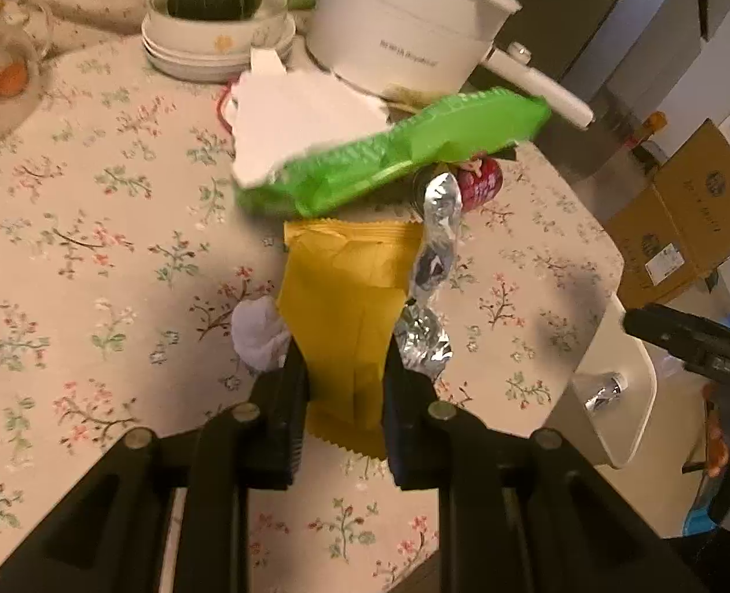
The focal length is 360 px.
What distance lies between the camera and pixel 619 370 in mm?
483

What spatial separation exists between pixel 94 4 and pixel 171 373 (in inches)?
17.70

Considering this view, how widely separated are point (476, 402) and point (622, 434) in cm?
38.0

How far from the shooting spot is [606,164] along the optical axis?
1.413 m

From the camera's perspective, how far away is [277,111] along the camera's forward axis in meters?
0.263

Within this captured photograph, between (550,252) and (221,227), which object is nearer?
(221,227)

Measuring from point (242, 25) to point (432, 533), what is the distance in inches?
16.17

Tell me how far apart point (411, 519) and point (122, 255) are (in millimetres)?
244

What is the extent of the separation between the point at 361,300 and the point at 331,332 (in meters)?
0.013

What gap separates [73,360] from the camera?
15.1 centimetres

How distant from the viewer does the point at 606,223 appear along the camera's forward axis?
0.942 meters

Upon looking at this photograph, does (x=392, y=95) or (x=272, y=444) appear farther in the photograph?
(x=392, y=95)

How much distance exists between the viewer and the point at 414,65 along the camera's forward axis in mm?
300

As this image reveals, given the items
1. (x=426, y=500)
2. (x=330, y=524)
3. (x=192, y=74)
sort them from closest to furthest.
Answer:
(x=330, y=524) → (x=426, y=500) → (x=192, y=74)

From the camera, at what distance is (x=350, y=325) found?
103 mm

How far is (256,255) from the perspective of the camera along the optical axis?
22.6cm

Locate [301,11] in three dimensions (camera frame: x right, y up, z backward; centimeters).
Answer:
(-6.9, 32.3, -30.6)

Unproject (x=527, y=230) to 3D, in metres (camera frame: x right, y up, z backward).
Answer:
(0.173, 0.066, -0.347)

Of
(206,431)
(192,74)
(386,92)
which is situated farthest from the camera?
(386,92)

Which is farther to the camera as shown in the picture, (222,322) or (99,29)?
(99,29)

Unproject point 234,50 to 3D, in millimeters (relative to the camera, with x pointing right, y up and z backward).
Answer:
(-115, 217, -246)

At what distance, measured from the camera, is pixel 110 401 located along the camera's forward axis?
0.153m

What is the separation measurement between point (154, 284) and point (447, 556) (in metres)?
0.207
